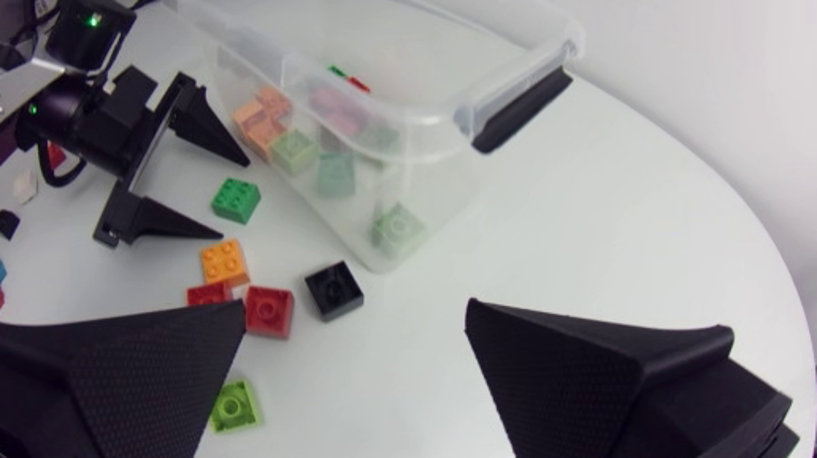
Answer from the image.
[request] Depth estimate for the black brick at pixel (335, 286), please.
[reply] 255 mm
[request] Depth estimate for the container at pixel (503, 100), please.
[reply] 142 mm
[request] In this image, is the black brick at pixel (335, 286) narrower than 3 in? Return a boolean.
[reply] true
